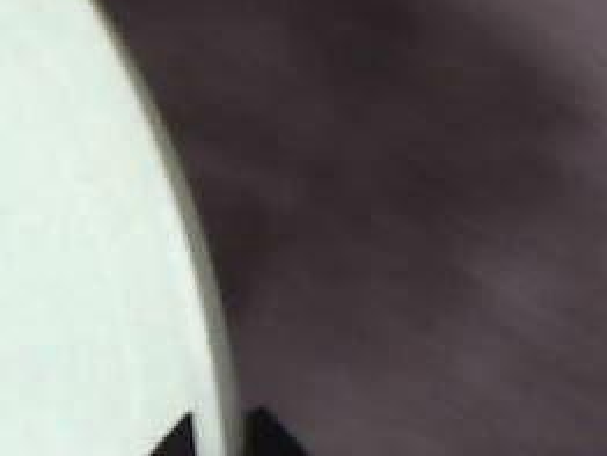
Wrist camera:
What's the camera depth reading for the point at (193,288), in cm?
10.0 cm
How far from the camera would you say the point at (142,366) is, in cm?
14.2 cm
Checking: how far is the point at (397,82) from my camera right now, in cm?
19.4 cm
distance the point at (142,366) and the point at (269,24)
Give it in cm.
8.7 cm
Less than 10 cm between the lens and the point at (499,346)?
no
